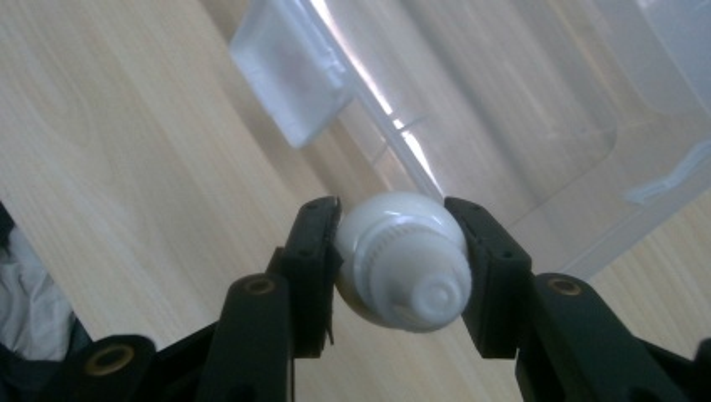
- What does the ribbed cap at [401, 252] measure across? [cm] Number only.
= 2.2
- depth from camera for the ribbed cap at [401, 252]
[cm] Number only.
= 7.4
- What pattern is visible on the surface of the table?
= The table surface has a light wood-grain pattern.
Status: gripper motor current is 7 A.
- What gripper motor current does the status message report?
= 7 A
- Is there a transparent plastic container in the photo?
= Yes, a transparent plastic container is resting on the table.
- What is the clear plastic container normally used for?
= Storing or holding items
